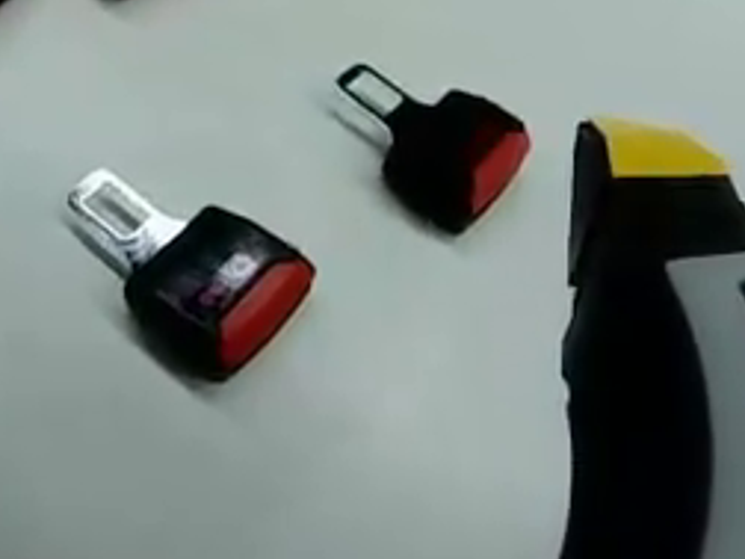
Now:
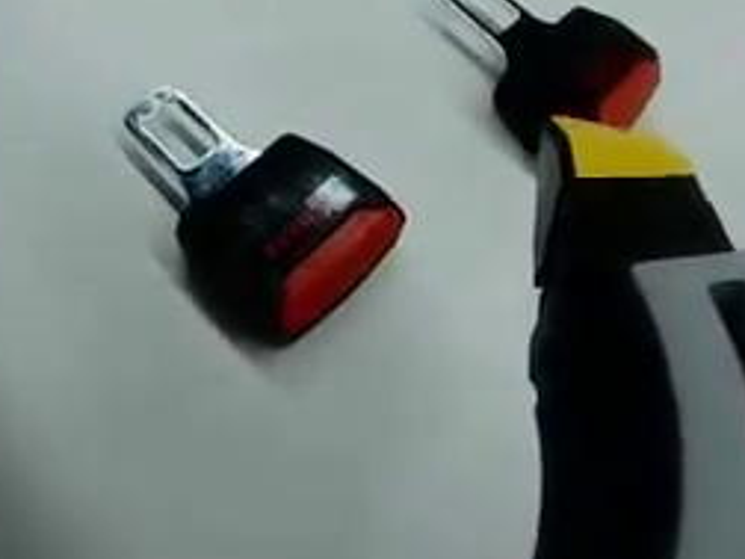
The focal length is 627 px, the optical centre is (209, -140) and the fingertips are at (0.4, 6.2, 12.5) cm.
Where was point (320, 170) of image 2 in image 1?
[241, 233]
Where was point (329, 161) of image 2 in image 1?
[247, 225]
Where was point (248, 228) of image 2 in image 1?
[184, 284]
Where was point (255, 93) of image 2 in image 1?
[171, 173]
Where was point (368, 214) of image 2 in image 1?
[284, 266]
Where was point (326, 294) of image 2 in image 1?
[255, 335]
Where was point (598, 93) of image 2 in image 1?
[473, 162]
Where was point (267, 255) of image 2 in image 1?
[203, 304]
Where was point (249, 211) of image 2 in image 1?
[184, 269]
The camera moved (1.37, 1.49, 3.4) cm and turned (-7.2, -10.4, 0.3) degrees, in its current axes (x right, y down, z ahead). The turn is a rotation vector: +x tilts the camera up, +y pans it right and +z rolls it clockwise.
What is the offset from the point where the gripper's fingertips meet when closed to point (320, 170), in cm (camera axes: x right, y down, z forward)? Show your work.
Match in image 1: (241, 233)
Lens distortion: too large to triangulate
Depth by eye ≈ 15.6 cm
Right of the camera ≈ 3.1 cm
Down from the camera ≈ 8.5 cm
Offset = (right, down, depth) - fingertips = (3.1, 8.5, 15.6) - (0.4, 6.2, 12.5) = (2.7, 2.3, 3.1) cm
Between the fingers? no
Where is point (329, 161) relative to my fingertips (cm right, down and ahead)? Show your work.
Match in image 1: (247, 225)
Lens distortion: too large to triangulate
Depth by eye ≈ 15.9 cm
Right of the camera ≈ 3.4 cm
Down from the camera ≈ 8.4 cm
Offset = (right, down, depth) - fingertips = (3.4, 8.4, 15.9) - (0.4, 6.2, 12.5) = (3.0, 2.2, 3.4) cm
Between the fingers? no
